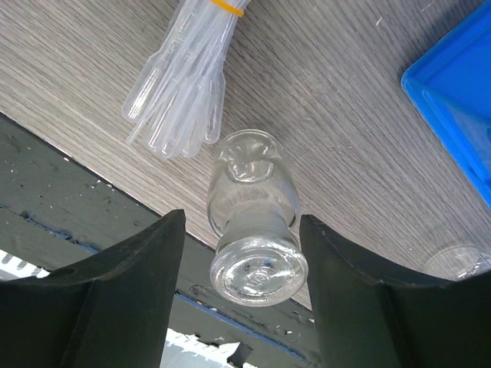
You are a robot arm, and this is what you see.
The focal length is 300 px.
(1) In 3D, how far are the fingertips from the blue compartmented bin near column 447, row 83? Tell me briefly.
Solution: Looks like 11.2 centimeters.
